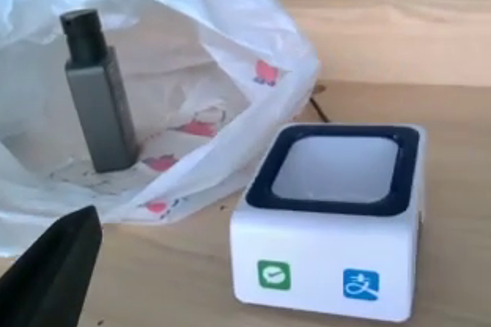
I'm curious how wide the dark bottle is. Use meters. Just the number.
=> 0.044
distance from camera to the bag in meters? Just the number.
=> 0.496
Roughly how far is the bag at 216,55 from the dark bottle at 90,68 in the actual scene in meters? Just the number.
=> 0.119
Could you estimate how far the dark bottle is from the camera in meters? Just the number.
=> 0.444
